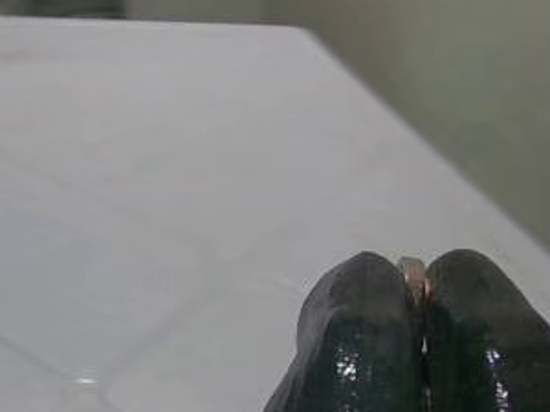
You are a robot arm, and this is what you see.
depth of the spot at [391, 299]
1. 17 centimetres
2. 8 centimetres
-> 2. 8 centimetres
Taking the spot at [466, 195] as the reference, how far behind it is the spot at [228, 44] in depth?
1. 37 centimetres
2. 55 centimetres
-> 1. 37 centimetres
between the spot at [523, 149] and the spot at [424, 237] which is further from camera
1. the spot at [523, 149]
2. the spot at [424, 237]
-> 1. the spot at [523, 149]
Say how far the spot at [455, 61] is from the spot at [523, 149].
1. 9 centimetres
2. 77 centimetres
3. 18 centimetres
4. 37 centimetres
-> 3. 18 centimetres
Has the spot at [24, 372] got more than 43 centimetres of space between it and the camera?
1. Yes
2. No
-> 2. No
